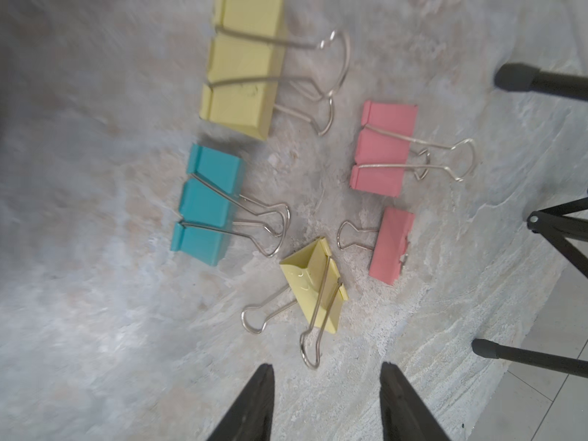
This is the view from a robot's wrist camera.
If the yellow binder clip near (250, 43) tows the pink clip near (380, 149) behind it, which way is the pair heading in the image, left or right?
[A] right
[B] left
B
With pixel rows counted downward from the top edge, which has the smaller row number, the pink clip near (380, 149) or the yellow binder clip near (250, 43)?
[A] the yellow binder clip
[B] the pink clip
A
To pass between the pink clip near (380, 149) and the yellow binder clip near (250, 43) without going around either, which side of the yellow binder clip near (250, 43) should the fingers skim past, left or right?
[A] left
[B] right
B
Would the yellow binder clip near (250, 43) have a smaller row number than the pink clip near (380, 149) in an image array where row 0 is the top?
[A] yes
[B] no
A
